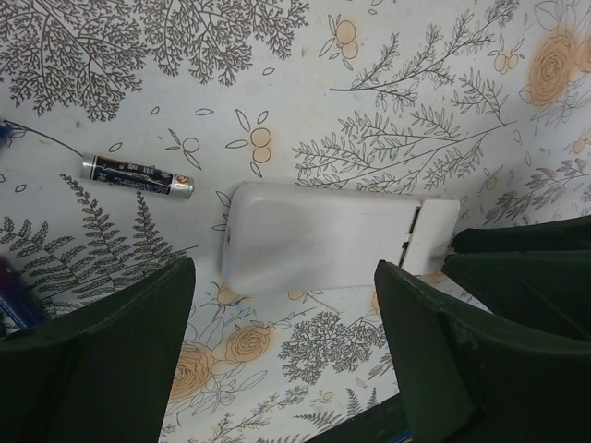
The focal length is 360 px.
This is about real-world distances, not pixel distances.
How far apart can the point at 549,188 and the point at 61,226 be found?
32.0 centimetres

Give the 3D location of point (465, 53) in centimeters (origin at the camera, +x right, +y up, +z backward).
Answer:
(9.6, 9.3, -19.3)

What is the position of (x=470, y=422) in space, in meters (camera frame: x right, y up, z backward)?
(0.037, -0.041, -0.074)

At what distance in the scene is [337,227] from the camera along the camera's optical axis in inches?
7.09

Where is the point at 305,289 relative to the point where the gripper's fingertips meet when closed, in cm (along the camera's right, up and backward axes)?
(1.0, -1.5, -3.7)

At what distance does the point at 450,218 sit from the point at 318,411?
0.166 meters

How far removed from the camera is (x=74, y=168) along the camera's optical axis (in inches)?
5.49

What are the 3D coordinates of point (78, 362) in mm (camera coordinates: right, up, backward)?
(-40, -26, -68)

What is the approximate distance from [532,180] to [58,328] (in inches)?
11.66

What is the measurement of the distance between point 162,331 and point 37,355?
0.187ft

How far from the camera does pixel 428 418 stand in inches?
3.69

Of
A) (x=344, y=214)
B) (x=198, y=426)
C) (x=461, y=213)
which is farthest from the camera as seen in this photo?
(x=461, y=213)

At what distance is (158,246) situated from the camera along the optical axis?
166 mm

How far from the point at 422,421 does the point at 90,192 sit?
5.62 inches

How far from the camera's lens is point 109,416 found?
80 millimetres

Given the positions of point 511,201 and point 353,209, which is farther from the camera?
point 511,201

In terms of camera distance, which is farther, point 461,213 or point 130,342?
point 461,213

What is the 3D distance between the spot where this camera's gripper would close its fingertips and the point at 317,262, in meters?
0.037

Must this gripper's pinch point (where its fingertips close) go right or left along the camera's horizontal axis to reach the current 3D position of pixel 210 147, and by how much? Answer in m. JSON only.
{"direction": "left", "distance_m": 0.033}

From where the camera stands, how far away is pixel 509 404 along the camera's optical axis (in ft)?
0.202

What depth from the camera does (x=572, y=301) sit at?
0.571ft

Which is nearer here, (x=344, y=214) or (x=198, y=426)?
(x=344, y=214)

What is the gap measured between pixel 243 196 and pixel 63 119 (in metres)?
0.074

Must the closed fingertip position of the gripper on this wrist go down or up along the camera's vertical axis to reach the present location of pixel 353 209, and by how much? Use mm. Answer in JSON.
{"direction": "up", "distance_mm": 26}

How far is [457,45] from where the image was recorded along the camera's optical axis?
0.621 feet

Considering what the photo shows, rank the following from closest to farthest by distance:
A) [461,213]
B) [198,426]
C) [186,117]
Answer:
[186,117] < [198,426] < [461,213]

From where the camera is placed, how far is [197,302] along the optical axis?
0.185 m
